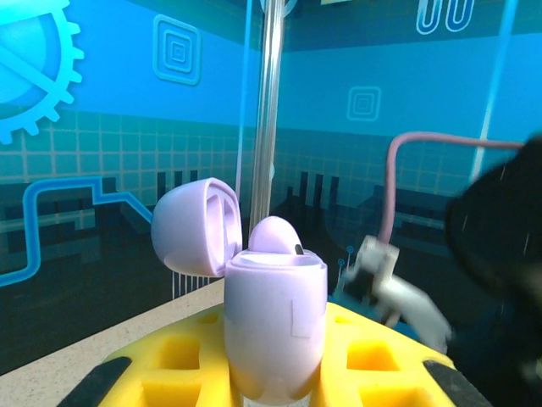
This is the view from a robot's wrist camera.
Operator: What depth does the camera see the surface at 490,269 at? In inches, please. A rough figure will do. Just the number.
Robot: 5
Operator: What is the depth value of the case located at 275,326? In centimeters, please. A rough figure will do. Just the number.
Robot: 6
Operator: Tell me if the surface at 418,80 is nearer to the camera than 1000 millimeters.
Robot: yep
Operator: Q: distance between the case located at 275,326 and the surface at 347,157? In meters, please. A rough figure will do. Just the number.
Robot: 0.75
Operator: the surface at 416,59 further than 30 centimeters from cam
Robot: yep
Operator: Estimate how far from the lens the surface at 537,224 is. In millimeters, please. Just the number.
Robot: 122
